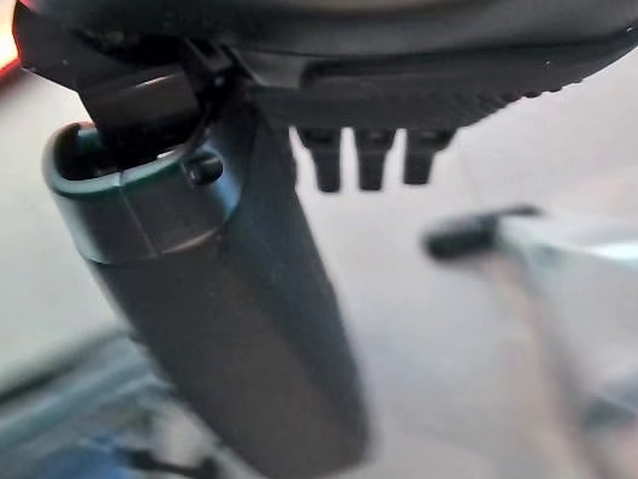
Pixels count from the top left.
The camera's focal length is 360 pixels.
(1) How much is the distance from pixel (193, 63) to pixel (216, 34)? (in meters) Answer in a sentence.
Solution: It comes to 0.006 m.
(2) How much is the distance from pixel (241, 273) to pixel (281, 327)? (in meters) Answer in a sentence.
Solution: It comes to 0.013 m.
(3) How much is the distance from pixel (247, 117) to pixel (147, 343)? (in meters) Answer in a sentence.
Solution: It comes to 0.043 m.
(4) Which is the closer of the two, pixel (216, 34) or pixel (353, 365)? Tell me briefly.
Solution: Going with pixel (216, 34).
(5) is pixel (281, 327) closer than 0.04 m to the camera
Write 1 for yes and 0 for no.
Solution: 0
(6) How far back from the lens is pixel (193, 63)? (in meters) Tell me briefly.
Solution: About 0.056 m from the camera.
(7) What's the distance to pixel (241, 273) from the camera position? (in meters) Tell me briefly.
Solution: Somewhere near 0.062 m.
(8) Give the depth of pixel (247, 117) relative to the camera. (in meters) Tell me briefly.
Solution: Maybe 0.064 m.
